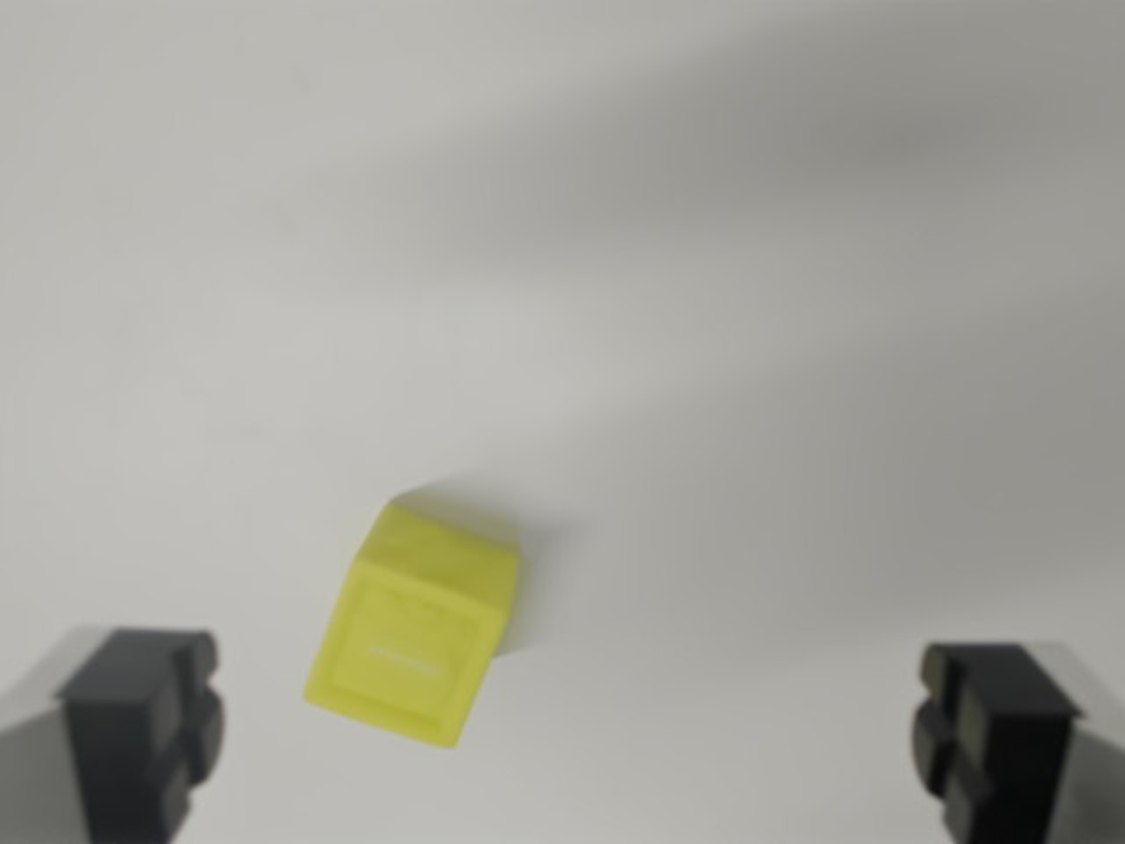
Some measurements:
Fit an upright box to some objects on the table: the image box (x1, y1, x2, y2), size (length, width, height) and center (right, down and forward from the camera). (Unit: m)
yellow cube: [306, 505, 519, 747]; [0.053, 0.053, 0.060]; [-0.050, 0.069, 0.318] m

